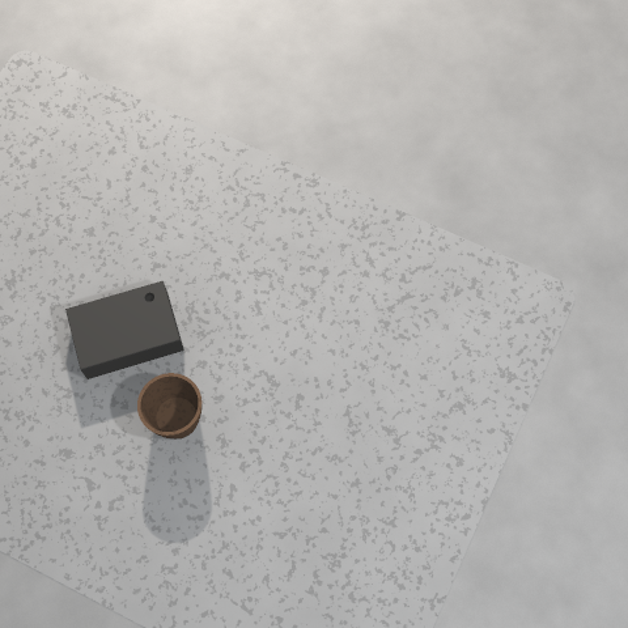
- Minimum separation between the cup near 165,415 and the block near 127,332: 0.03 m
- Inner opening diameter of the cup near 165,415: 0.04 m
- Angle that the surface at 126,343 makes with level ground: 0 deg
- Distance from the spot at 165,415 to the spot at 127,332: 0.07 m
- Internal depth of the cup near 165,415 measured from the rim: 0.03 m
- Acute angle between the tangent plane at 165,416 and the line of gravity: 90 deg
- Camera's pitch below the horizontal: 69 deg
